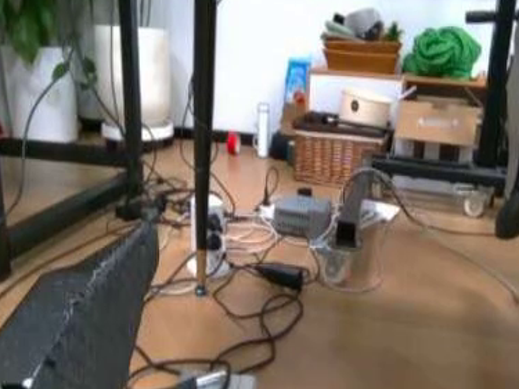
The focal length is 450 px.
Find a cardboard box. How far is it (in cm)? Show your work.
Location: (426, 121)
Endpoints: (436, 142), (441, 98)
Apparent span = √((441 - 436)² + (142 - 98)²) = 44 px
True span ≈ 20.2 cm
Distance = focal length · true span / apparent span = 450 · 20.2 / 44 = 206.6 cm
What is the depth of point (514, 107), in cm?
110.2
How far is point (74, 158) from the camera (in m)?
1.857
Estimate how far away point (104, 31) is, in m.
2.401
